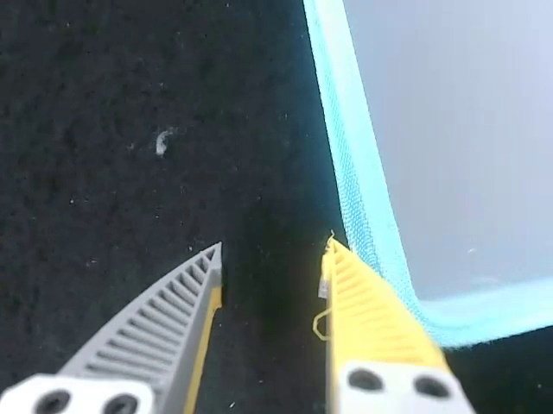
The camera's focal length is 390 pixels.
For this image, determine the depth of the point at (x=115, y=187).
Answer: approximately 15.6 centimetres
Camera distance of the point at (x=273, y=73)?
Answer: approximately 16.8 centimetres
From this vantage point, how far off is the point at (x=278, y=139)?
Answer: approximately 16.3 centimetres
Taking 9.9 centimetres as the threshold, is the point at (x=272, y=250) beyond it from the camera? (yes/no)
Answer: yes
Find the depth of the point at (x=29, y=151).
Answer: approximately 15.7 centimetres
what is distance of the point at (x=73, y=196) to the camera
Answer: approximately 15.5 centimetres
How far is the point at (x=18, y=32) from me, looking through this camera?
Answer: approximately 16.4 centimetres
